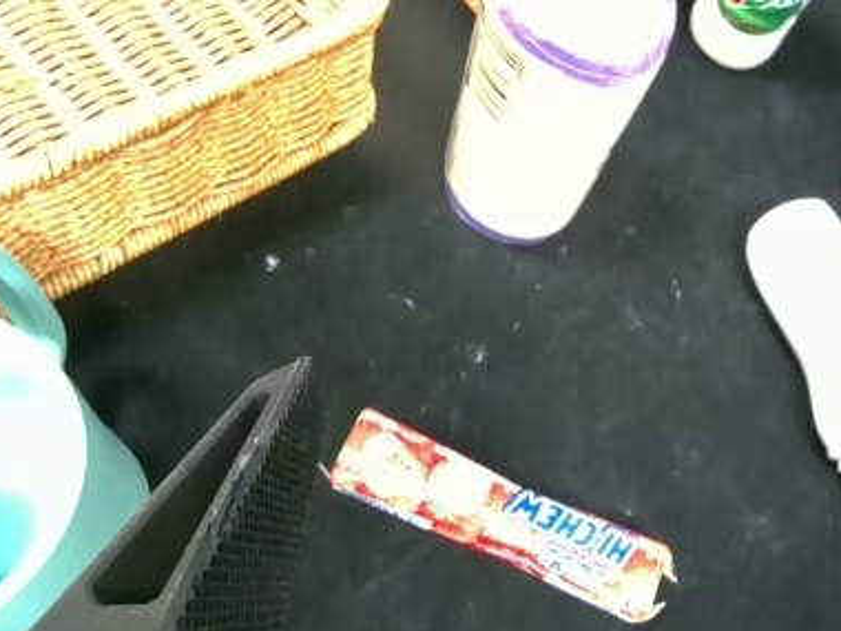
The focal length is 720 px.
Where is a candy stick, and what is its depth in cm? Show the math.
Pixel: (496, 514)
Opposite edges: (343, 445), (657, 589)
Span in the image = sqrt((657 - 343)^2 + (589 - 445)^2) = 345 px
Real span ≈ 12.4 cm
Distance from the camera = focal length * real span / span in the image = 720 * 12.4 / 345 = 25.9 cm
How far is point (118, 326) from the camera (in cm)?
26.2
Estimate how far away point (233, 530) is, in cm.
8.0
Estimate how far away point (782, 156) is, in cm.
37.4
